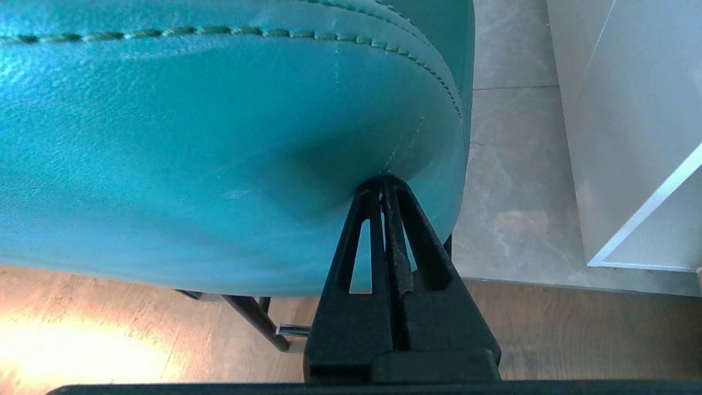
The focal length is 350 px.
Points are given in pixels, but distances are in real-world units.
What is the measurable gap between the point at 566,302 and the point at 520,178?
316 mm

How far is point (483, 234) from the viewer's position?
842mm

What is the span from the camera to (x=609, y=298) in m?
0.70

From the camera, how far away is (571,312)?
710 millimetres

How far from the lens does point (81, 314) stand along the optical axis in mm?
1007

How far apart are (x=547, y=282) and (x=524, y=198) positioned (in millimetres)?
211

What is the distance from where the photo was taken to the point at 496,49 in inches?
45.03

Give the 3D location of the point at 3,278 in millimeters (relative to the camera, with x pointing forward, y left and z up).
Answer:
(1160, 1166, -264)

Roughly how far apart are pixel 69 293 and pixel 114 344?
28.0cm

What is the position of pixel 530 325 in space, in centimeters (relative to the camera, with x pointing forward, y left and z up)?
(71.9, -36.7, -25.9)

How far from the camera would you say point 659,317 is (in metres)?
0.67

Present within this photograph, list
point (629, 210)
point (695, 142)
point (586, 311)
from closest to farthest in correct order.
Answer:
point (695, 142)
point (629, 210)
point (586, 311)

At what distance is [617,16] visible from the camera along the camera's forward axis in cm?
55.1

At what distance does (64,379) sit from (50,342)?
0.464 feet

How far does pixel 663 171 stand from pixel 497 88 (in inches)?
28.27

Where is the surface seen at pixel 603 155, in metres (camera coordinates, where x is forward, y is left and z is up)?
(0.591, -0.427, 0.075)

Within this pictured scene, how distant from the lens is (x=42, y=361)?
0.96 metres

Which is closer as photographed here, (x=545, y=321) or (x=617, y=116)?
(x=617, y=116)

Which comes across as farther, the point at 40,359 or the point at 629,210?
the point at 40,359

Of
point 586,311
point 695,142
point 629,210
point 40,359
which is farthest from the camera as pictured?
point 40,359

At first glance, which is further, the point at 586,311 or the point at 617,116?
the point at 586,311

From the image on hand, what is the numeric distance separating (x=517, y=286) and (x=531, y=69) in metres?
0.68

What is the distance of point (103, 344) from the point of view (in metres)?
0.94
